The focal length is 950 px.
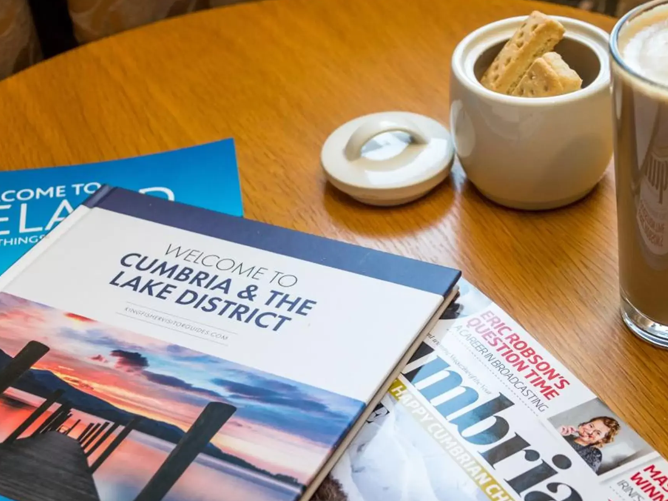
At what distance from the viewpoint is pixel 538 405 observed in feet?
1.60

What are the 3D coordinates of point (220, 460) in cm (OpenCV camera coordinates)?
(-5, 10, 44)

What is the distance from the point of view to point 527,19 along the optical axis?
61 cm

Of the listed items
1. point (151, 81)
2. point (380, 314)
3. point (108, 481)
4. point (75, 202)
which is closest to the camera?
point (108, 481)

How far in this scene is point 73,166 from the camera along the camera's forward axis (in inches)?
27.4

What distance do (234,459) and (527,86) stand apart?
294 mm

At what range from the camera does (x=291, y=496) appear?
428 millimetres

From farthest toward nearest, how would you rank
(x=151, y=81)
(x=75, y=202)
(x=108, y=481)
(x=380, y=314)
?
(x=151, y=81), (x=75, y=202), (x=380, y=314), (x=108, y=481)

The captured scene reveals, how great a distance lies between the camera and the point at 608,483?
17.5 inches

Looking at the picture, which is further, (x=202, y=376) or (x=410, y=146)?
(x=410, y=146)

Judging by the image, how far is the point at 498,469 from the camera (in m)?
0.45

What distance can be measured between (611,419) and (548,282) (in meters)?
0.12

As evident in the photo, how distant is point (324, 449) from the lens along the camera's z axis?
0.45 meters

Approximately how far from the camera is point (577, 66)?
2.03 ft

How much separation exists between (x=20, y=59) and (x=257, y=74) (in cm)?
26

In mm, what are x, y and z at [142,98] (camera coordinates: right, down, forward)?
(-153, -121, 769)

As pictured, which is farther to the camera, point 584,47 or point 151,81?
point 151,81

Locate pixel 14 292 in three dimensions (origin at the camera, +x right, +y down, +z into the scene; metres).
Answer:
(-0.18, 0.02, 0.55)

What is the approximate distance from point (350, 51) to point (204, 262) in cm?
31

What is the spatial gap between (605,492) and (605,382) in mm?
82

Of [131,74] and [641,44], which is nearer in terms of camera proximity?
[641,44]

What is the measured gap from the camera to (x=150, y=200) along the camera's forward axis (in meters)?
0.62

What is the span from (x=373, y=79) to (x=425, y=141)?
13 cm
